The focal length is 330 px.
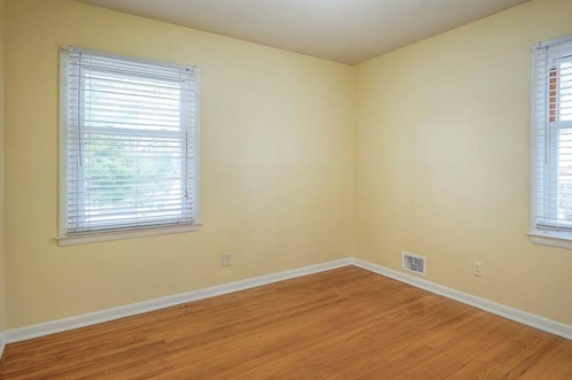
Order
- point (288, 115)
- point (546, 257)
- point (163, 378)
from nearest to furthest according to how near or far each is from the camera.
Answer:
point (163, 378) → point (546, 257) → point (288, 115)

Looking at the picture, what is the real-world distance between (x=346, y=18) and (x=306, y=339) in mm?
2662

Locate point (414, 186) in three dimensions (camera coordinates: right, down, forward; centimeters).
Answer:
(138, -4, 349)

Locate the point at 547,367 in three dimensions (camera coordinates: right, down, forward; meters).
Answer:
(1.65, 1.12, 2.05)

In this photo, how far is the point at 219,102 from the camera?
330cm

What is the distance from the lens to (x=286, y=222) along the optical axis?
3811 mm

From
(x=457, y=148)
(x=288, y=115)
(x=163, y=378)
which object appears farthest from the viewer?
(x=288, y=115)

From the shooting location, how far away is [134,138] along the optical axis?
9.46 feet

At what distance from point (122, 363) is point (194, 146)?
180 centimetres

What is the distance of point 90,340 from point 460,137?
3500mm

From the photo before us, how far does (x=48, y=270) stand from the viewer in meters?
2.66

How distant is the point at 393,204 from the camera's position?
12.3ft

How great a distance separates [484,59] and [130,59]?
121 inches

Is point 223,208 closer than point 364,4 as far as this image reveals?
No

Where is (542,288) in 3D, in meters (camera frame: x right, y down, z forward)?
(2.01, 0.77, 2.52)

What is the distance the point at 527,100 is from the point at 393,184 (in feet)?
5.05

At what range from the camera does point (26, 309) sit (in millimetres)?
2609

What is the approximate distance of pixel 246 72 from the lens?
3.44 metres

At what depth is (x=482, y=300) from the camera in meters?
2.91

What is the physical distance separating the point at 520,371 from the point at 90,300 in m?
3.14

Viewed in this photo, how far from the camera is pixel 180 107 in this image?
10.2 ft

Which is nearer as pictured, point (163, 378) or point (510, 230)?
point (163, 378)

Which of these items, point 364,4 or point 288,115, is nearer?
point 364,4
